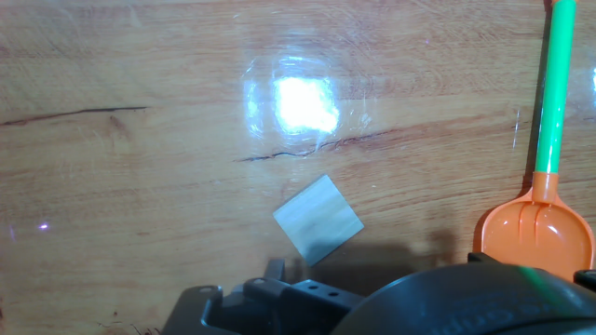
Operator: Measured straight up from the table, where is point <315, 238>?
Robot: 5.9 cm
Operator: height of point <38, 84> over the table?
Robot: 0.0 cm
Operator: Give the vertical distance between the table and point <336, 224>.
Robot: 5.9 cm
